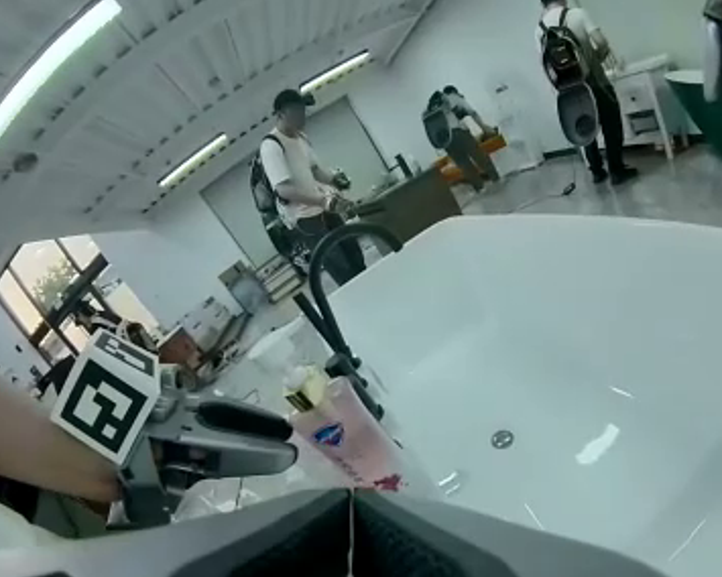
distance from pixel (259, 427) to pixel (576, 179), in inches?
My estimate is 133.5 in.
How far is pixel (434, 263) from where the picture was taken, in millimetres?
1323 mm, roughly.
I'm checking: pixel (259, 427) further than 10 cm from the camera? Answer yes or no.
Yes.
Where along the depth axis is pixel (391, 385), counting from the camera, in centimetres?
Close to 128.5 cm.
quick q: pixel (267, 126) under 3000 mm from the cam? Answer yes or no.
No.
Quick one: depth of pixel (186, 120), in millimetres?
About 3687 mm from the camera.
